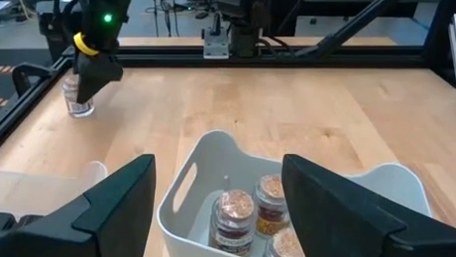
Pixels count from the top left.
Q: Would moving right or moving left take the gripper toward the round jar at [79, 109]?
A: Left.
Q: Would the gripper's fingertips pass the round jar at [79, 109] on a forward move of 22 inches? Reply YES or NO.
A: YES.
